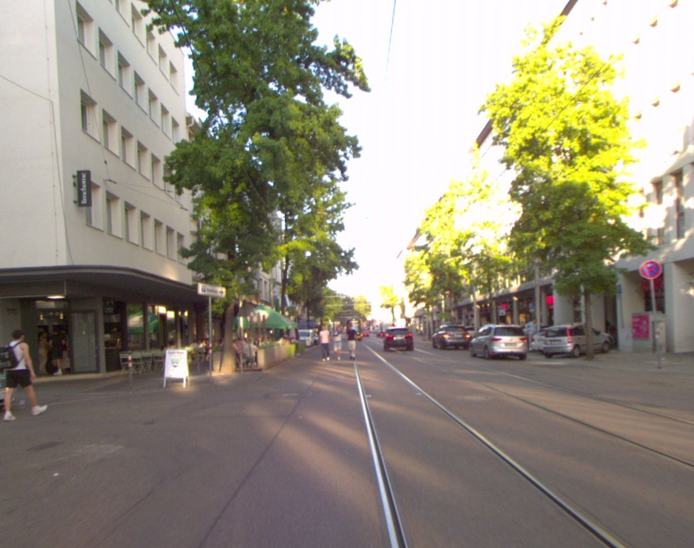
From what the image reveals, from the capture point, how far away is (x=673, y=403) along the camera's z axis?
9.70 metres

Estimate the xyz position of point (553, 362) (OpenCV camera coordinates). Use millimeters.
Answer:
(8778, 3855, 21857)

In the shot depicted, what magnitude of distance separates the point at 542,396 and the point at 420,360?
13911mm

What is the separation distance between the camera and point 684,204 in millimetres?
22188

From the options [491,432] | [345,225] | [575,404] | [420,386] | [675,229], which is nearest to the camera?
[491,432]

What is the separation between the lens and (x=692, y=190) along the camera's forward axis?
20861 millimetres

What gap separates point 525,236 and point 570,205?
2.64 m

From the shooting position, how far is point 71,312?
18.7 metres

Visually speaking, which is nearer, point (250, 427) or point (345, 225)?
point (250, 427)

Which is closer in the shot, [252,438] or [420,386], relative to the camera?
[252,438]

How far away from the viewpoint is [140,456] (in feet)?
22.9

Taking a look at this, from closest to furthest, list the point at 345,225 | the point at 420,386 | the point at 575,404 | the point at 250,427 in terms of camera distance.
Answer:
the point at 250,427
the point at 575,404
the point at 420,386
the point at 345,225

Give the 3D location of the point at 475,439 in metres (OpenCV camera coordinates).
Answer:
(1.83, 2.38, 7.16)

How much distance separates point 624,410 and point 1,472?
1002 centimetres

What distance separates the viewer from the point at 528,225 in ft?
75.1

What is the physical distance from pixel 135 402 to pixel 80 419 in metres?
2.65

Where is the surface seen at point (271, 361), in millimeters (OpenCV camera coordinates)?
(-3618, 4228, 23994)

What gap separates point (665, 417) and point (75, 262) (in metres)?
17.1

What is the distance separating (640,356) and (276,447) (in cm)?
1995

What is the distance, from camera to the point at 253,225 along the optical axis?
22078 millimetres

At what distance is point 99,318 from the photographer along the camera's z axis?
61.7 ft

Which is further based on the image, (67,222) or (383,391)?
(67,222)

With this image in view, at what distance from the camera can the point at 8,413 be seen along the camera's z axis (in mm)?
9925
